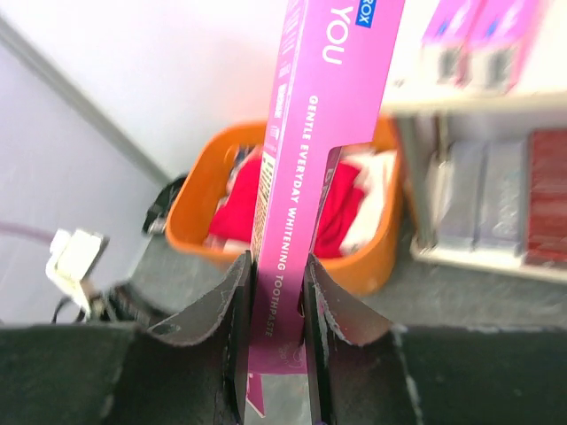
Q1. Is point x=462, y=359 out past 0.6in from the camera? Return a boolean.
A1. True

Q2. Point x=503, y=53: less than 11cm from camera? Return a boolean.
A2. False

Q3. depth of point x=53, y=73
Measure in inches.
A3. 27.2in.

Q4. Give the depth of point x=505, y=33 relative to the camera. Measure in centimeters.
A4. 22.0cm.

